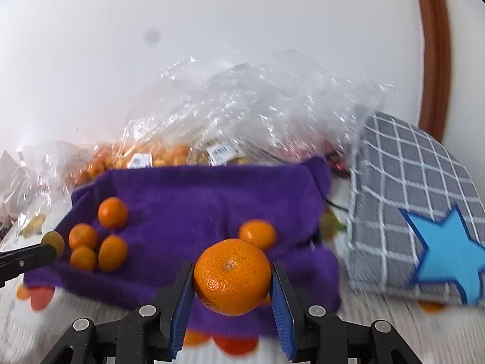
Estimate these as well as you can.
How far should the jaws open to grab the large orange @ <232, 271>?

About 3.9 cm

